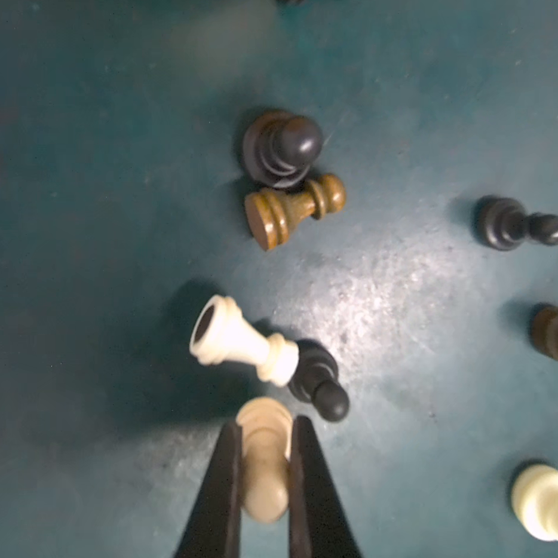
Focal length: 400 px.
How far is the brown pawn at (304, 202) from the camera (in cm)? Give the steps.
Actual span ≈ 2.7 cm
Endpoints: (250, 226), (344, 186)
Span in the image = sqrt((344 - 250)^2 + (226 - 186)^2) = 102 px
Depth = focal length * actual span / span in the image = 400 * 2.7 / 102 = 10.6 cm
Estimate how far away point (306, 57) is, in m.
0.115
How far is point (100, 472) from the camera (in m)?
0.112
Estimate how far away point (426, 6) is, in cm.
11.9
